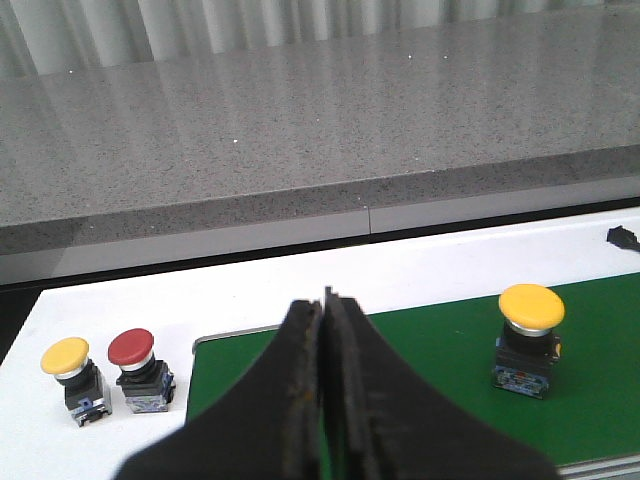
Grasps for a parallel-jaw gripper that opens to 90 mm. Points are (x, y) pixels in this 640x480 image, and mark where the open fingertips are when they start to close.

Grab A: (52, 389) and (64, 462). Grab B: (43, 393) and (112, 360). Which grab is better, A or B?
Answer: B

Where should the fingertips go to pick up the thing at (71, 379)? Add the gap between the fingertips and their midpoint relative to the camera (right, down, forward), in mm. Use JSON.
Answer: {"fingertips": [[43, 397], [110, 355]], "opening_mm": 60, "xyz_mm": [-215, 140, 438]}

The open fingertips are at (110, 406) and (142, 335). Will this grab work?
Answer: Yes

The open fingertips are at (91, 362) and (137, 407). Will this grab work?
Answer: No

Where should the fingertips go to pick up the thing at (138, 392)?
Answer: [[109, 367], [171, 367]]

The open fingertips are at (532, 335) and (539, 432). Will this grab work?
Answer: No

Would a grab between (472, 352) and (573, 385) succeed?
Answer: No

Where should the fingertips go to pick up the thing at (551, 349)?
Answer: [[480, 322], [576, 344]]

